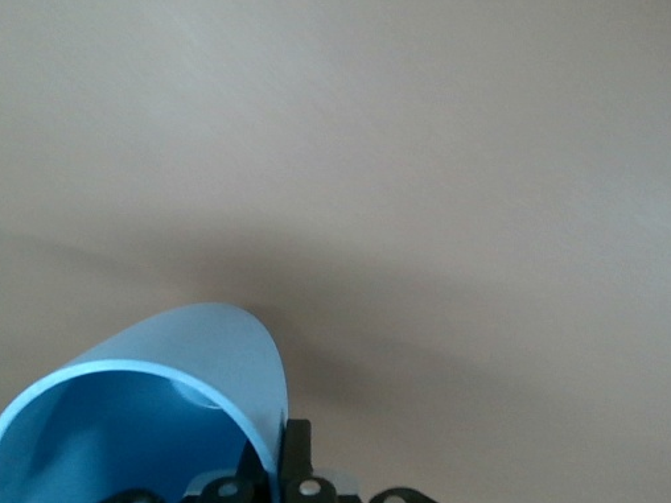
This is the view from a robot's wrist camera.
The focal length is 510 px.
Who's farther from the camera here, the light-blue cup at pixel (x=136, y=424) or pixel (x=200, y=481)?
The light-blue cup at pixel (x=136, y=424).

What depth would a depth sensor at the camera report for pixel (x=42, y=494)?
5.9 inches.

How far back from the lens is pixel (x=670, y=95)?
11.5 inches.

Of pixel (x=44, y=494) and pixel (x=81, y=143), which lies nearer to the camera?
Pixel (x=44, y=494).

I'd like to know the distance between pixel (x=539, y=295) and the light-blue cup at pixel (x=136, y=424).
9.0 inches.

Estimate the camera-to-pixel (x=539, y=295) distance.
12.0 inches.

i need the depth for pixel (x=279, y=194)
10.6 inches.

